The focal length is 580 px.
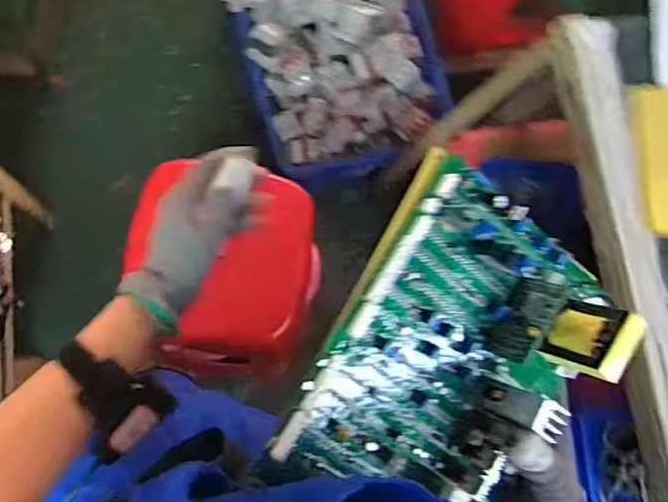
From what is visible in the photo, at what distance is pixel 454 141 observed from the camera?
3.762ft

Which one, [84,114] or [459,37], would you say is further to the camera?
[459,37]

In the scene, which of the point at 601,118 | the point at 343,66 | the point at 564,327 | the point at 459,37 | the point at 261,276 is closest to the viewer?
the point at 564,327

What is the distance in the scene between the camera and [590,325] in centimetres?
41.2

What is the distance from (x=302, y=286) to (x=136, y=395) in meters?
0.52

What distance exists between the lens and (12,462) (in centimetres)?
33.0

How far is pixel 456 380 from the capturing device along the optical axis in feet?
1.37

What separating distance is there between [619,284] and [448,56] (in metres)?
1.06

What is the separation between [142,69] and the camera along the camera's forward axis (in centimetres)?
140.6

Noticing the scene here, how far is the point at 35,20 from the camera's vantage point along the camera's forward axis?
3.941ft

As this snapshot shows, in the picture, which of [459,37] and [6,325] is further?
[459,37]

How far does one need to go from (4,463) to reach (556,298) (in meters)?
0.36

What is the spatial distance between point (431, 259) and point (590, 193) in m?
0.45

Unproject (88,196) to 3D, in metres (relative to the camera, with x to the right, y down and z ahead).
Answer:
(-0.641, -0.142, 1.424)

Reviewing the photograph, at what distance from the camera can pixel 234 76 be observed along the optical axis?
4.597ft

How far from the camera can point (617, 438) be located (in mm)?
848

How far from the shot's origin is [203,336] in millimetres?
905

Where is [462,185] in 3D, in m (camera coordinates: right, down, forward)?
(0.080, -0.044, 0.408)

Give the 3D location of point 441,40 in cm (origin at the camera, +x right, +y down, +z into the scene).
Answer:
(28.2, -58.1, 168.3)

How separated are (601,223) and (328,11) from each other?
75.4cm

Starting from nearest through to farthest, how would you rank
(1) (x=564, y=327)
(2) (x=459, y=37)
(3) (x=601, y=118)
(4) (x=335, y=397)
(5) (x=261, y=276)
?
(4) (x=335, y=397) → (1) (x=564, y=327) → (3) (x=601, y=118) → (5) (x=261, y=276) → (2) (x=459, y=37)

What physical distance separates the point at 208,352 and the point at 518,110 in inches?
29.63
